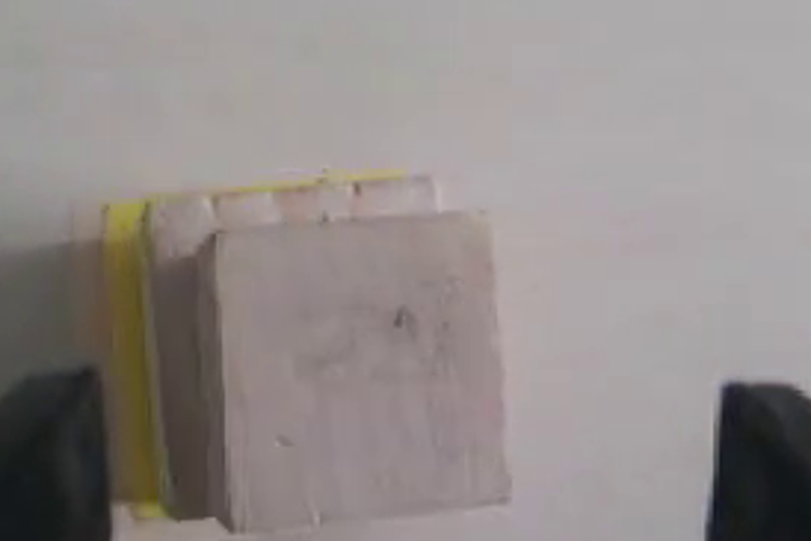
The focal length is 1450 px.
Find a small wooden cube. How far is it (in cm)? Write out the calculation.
Location: (347, 332)
Opposite edges: (201, 384), (499, 359)
Span in pixels = sqrt((499 - 201)**2 + (384 - 359)**2) = 299 px
Actual span ~ 4.1 cm
Depth = focal length * actual span / span in pixels = 1450 * 4.1 / 299 = 19.9 cm
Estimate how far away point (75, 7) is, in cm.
42.8
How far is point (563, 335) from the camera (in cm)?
43.9
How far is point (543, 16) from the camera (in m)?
0.459
